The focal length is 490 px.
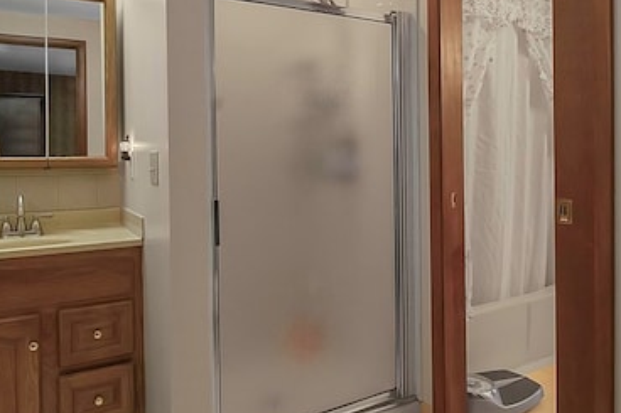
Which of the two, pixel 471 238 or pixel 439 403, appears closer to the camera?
pixel 439 403

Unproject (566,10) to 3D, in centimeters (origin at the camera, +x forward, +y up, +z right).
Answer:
(154, 64, 84)

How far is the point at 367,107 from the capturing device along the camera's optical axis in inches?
83.0

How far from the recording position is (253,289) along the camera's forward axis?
1914mm

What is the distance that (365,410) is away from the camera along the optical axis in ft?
7.27

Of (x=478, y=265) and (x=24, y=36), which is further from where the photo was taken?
(x=478, y=265)

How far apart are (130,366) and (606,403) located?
1768 mm

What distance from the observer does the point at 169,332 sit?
5.65 feet

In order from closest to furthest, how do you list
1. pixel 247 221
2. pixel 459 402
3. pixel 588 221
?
pixel 588 221
pixel 247 221
pixel 459 402

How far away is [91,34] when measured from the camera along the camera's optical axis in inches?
93.4

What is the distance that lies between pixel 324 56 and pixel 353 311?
1.09m

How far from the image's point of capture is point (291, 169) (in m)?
1.94

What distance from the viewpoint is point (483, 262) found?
9.41 ft

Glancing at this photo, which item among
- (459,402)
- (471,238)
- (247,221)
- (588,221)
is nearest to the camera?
(588,221)

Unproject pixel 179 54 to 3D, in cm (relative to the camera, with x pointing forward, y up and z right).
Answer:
(161, 51, -44)

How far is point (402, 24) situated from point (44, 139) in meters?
1.76

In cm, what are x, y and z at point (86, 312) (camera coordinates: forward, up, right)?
(203, -42, -90)

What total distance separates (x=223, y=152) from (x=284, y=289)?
596 mm

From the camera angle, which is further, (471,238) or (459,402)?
(471,238)

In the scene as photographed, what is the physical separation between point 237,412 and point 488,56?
222 cm

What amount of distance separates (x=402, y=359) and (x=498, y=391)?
0.56m

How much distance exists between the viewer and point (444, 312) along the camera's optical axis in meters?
2.14

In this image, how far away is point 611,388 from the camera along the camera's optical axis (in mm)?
1526
